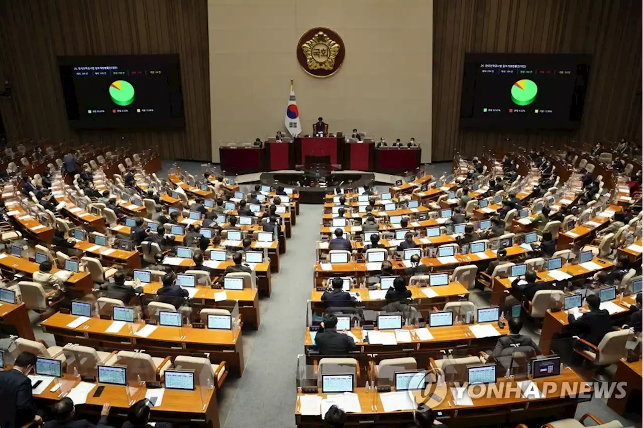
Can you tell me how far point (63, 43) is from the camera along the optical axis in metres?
21.0

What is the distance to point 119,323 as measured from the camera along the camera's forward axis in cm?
688

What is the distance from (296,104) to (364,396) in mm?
17153

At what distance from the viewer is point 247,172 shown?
19875mm

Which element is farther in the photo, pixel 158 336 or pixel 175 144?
pixel 175 144

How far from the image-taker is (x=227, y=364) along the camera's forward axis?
6.71 metres

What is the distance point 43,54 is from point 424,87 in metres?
17.5

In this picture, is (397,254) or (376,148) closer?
(397,254)

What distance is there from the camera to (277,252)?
10.5 m

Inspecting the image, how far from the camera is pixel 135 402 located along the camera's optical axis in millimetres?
5125

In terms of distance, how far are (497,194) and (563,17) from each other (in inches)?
440

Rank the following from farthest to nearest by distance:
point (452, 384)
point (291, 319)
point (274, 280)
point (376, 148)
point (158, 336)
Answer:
point (376, 148), point (274, 280), point (291, 319), point (158, 336), point (452, 384)

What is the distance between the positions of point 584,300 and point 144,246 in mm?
8460

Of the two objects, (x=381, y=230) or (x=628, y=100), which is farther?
(x=628, y=100)

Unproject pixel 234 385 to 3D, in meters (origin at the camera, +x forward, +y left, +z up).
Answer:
(6.72, 1.27, -2.50)

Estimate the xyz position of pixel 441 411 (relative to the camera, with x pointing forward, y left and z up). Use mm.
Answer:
(5070, -1324, -2170)

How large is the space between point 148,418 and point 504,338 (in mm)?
4282

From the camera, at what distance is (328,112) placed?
21156 mm

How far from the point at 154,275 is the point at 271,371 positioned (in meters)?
2.83

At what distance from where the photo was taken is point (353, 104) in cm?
2103

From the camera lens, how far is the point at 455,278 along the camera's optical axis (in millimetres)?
8250

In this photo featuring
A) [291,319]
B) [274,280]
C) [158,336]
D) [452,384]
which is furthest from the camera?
[274,280]

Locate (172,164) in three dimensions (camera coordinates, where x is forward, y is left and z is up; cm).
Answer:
(2209, 717, 240)
